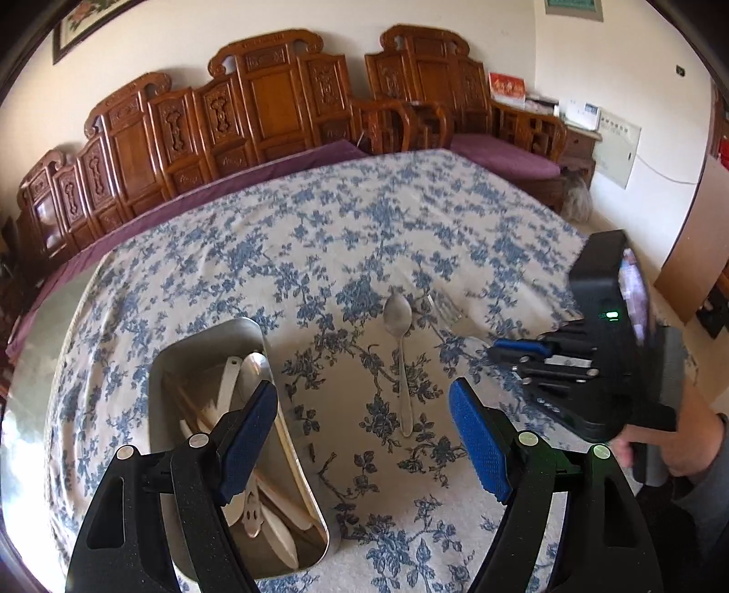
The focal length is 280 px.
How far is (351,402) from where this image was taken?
0.23 meters

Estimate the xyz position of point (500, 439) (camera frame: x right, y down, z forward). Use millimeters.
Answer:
(41, 39, 71)

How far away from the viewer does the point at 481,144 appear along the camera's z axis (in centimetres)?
100.8

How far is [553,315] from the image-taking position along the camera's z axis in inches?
10.83

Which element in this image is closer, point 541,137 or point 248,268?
point 248,268

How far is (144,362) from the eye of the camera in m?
0.27

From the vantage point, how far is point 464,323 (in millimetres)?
279

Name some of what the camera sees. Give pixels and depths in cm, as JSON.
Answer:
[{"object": "spoon", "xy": [401, 351], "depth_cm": 26.2}, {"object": "fork", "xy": [449, 315], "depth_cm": 28.7}, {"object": "tray", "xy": [218, 337], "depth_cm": 23.9}]

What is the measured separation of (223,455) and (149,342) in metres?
0.33

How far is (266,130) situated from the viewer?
99.1 centimetres

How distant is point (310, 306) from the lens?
311mm

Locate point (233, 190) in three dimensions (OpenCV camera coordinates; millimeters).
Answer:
(-481, -442, 884)

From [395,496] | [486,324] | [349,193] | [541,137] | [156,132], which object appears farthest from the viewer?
[541,137]

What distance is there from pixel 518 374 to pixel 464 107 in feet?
5.10

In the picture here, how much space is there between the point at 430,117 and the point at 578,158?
3.397 ft

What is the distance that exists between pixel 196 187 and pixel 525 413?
1368mm

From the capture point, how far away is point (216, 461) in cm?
6.5
